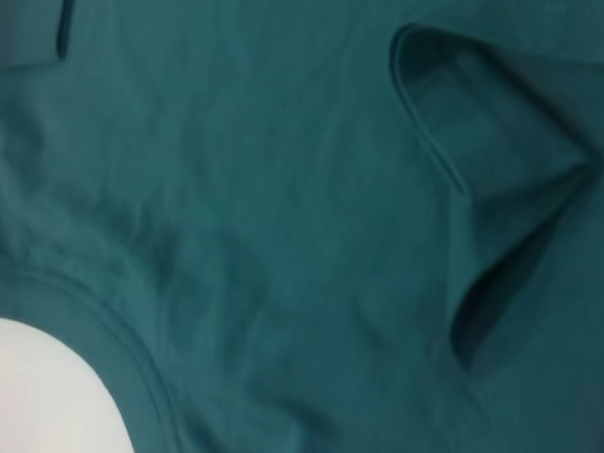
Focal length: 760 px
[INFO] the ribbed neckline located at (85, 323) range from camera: 36.1 centimetres
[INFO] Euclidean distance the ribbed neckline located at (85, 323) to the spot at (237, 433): 10.8 centimetres
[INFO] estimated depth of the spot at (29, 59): 41.2 centimetres
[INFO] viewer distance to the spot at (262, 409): 28.3 centimetres
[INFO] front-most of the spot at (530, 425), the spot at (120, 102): the spot at (530, 425)
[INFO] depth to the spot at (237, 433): 29.1 centimetres
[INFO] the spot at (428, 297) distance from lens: 24.1 centimetres
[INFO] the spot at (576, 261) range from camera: 21.0 centimetres
